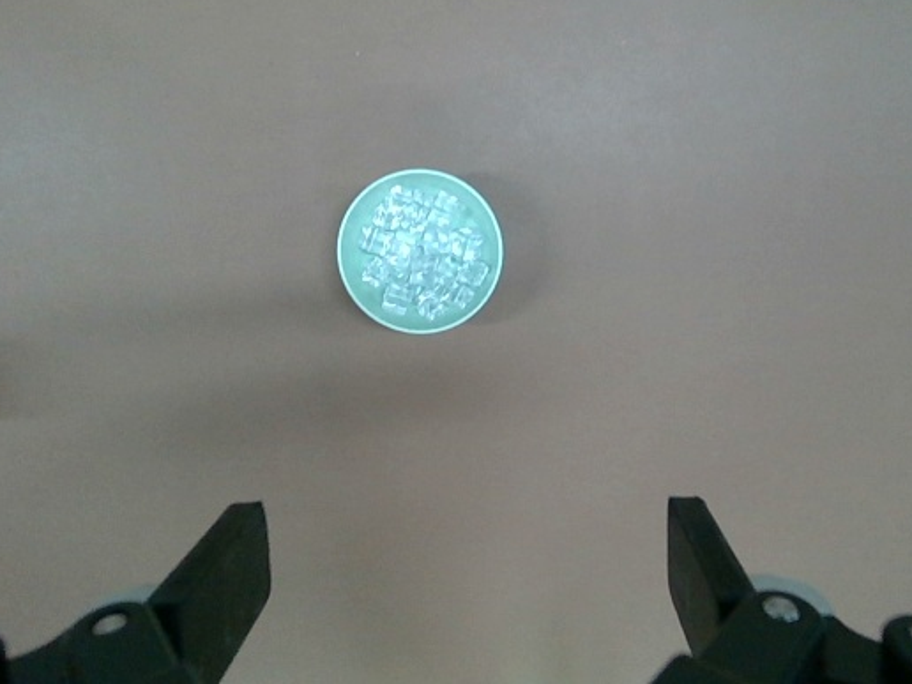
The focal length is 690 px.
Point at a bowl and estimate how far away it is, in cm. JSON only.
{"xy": [347, 262], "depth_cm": 57.0}
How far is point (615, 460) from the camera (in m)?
0.641
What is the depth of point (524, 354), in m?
0.625
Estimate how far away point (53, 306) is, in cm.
60.6
